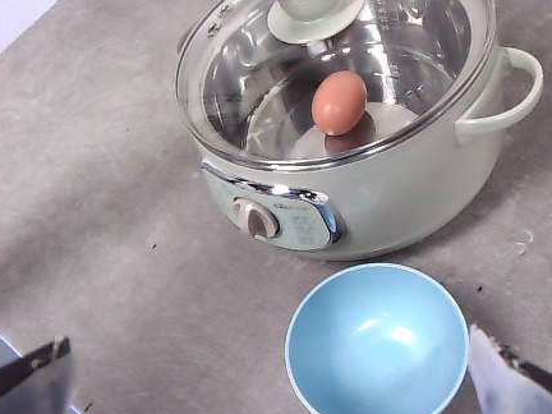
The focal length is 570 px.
Prompt: Which is closer to the end-of-arm tool, the bowl at 377,340 or the egg at 337,106?
a: the egg
b: the bowl
Response: b

